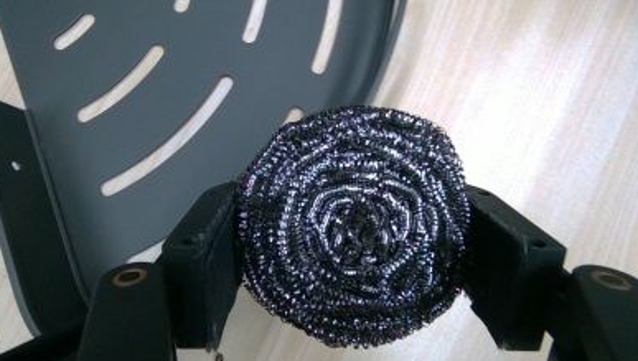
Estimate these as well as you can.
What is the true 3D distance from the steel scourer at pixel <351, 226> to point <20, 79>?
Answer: 20.7 centimeters
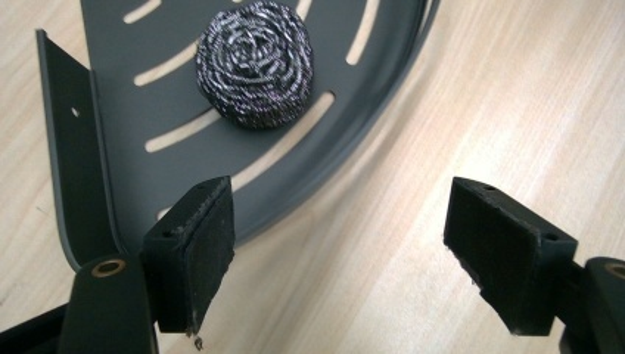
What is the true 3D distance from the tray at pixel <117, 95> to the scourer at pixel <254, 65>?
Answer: 9.5 centimeters
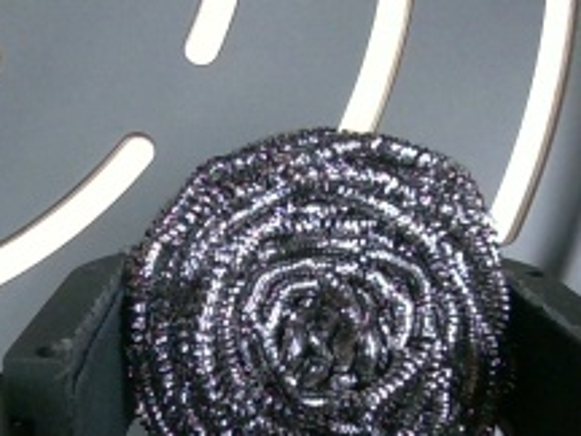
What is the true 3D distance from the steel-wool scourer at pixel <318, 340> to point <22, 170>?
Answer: 9.2 centimeters
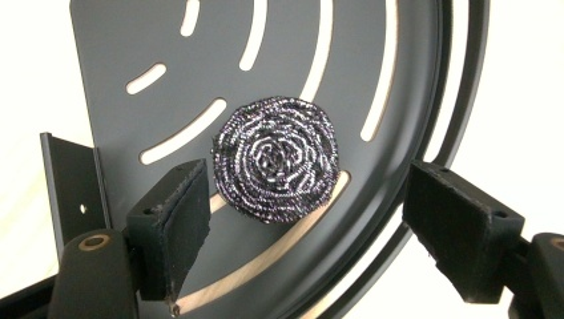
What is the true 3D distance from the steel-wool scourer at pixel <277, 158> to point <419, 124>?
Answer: 9.7 centimeters
